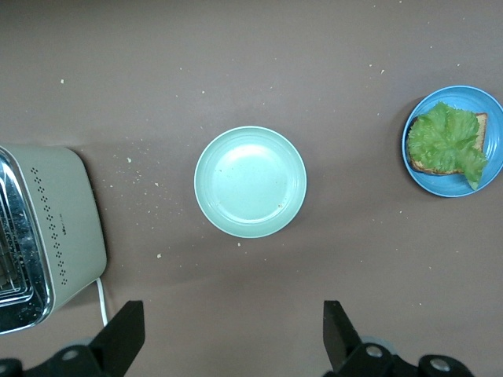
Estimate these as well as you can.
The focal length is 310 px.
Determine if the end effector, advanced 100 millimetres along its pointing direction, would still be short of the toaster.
yes
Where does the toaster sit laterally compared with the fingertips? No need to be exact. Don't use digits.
left two hundred fifty-nine millimetres
